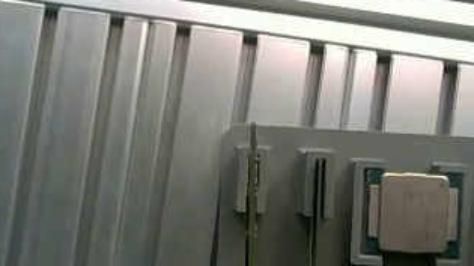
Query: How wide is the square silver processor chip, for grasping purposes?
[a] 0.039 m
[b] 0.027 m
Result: [a] 0.039 m
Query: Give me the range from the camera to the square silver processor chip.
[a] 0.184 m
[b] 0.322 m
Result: [b] 0.322 m
